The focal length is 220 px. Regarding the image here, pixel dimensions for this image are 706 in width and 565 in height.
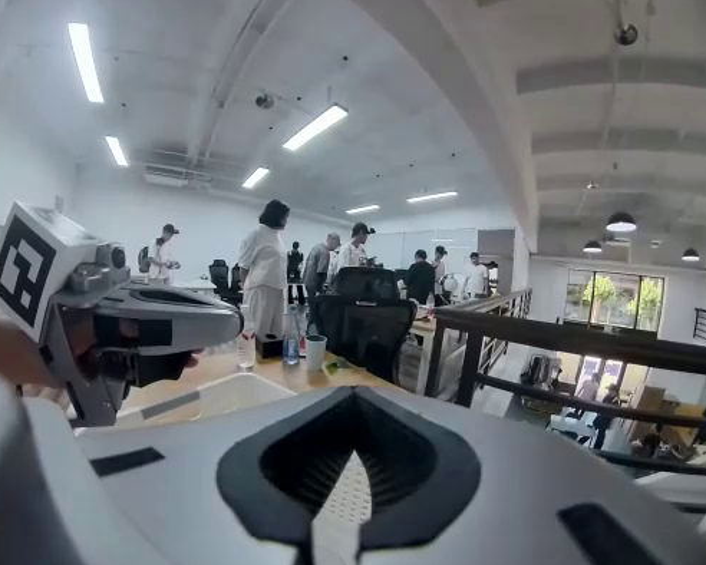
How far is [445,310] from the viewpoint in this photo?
2.630 ft

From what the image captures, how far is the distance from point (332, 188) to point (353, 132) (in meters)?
2.645

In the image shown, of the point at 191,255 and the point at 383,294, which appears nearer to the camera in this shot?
the point at 383,294

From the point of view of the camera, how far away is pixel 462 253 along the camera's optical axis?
4.436 m

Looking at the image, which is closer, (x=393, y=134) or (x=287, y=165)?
(x=393, y=134)

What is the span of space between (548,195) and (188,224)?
305.39 inches

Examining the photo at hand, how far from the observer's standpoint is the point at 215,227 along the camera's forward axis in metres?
4.414

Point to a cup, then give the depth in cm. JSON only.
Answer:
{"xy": [316, 350], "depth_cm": 75.6}

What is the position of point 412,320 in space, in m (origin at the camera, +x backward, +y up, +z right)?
(-1.051, -0.190, 0.296)

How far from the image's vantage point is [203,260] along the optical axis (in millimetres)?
4318

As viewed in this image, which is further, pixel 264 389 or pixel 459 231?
pixel 459 231

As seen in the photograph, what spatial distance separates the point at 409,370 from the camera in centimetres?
250.8

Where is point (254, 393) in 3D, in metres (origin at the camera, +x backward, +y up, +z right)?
(-0.296, -0.171, -0.151)

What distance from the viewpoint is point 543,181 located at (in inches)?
131.11

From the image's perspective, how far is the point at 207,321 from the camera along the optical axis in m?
0.135

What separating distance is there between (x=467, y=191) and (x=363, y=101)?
3088 mm

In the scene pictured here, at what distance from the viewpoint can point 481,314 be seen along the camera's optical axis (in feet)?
2.320

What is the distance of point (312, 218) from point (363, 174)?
169.8 cm
